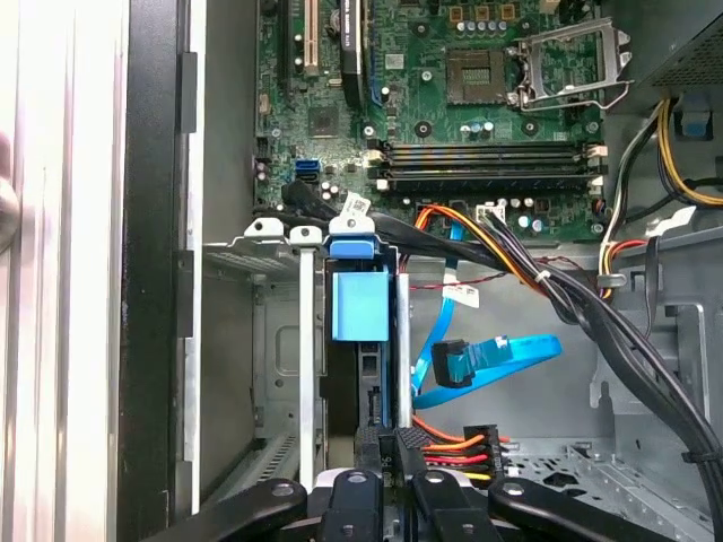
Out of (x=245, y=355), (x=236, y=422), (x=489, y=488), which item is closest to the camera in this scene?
(x=489, y=488)

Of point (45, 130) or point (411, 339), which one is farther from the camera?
point (45, 130)

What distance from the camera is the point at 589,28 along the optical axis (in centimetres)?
30.1

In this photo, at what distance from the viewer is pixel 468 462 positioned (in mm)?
168

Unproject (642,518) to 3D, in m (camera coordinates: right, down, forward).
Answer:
(0.145, 0.124, 0.227)

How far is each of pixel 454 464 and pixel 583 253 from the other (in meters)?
0.209

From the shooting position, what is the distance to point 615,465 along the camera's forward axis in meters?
0.289

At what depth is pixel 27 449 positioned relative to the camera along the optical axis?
0.334 m

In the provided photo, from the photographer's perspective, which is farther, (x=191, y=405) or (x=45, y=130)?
(x=45, y=130)

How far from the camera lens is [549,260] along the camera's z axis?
1.011ft

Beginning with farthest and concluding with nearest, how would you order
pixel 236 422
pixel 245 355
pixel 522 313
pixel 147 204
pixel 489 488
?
1. pixel 522 313
2. pixel 245 355
3. pixel 236 422
4. pixel 147 204
5. pixel 489 488

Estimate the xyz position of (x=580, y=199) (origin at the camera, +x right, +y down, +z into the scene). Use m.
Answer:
(0.153, -0.053, 0.309)

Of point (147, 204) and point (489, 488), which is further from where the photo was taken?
point (147, 204)

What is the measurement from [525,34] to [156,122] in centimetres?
27.4

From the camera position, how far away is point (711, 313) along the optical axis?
0.691ft

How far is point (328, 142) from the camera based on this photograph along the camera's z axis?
1.047 ft

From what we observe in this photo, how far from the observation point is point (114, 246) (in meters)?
0.342

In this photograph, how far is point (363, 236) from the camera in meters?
0.174

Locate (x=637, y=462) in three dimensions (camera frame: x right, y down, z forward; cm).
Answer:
(17.6, 11.7, 27.9)

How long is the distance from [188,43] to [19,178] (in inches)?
10.67

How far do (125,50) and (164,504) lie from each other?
16.5 cm

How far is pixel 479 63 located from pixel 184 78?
0.226 m

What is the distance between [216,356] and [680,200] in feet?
0.971
